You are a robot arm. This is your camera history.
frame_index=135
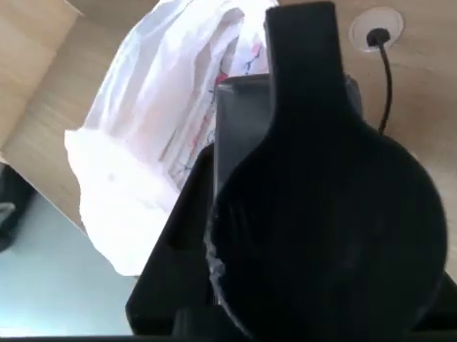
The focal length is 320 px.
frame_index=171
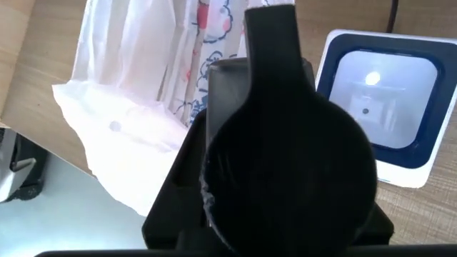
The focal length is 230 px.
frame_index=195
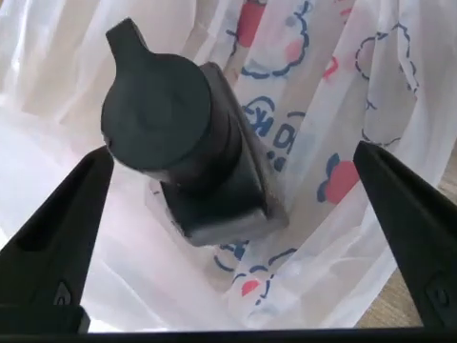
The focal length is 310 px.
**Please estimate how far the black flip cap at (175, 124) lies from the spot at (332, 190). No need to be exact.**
About 5 inches

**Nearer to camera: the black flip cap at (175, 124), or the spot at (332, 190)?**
The black flip cap at (175, 124)

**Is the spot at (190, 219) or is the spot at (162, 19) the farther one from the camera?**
The spot at (162, 19)

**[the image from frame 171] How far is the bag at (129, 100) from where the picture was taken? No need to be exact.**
About 10 inches

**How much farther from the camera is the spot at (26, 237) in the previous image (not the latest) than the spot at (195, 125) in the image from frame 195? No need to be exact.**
57 inches

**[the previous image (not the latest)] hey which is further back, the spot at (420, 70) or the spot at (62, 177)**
The spot at (62, 177)

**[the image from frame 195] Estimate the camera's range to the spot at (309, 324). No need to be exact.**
About 5 inches

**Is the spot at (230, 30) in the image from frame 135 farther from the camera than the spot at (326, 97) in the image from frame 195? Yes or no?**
Yes

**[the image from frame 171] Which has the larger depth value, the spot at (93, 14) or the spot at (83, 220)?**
The spot at (83, 220)

